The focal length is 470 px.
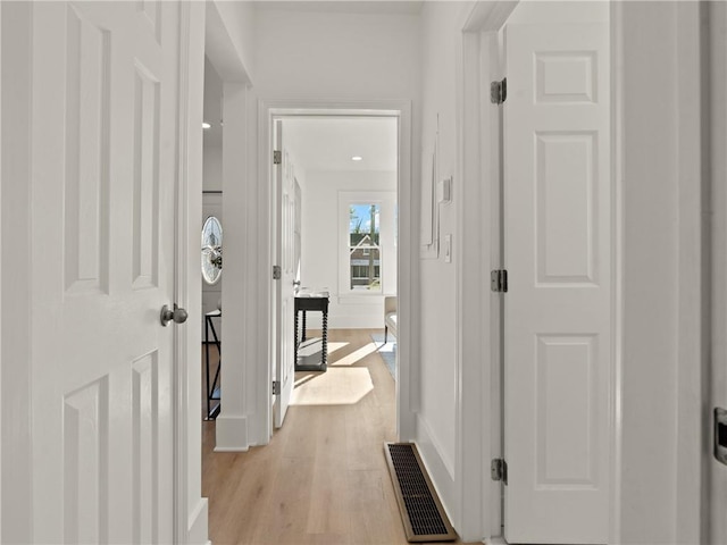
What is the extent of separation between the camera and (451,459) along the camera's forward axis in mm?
2066

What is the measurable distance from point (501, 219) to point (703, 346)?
1355mm

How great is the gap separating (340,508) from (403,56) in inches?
100

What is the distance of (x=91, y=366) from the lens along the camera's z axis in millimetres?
1013

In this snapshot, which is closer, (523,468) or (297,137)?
(523,468)

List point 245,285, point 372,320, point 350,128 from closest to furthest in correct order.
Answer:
1. point 245,285
2. point 350,128
3. point 372,320

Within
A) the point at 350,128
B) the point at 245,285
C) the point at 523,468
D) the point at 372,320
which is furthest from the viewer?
the point at 372,320

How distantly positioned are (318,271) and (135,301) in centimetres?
665

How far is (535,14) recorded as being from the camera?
202cm

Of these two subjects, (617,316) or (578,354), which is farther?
(578,354)

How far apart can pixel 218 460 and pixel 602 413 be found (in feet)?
6.51

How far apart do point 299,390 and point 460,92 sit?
3035mm

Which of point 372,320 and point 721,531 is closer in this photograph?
point 721,531

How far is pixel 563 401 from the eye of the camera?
182 centimetres

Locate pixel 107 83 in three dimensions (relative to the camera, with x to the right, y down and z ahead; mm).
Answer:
(-591, -436, 1081)

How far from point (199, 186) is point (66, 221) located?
0.91 meters

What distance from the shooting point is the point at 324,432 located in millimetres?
3102

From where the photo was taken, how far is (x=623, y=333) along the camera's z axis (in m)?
0.66

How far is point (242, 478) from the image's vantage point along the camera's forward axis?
2408 millimetres

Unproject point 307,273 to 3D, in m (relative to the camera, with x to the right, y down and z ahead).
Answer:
(-0.94, 0.01, 7.86)

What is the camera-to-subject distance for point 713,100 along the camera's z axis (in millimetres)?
566

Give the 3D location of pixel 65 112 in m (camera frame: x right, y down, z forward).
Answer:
(-0.59, -0.31, 0.92)

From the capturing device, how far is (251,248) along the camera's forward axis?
9.27 ft
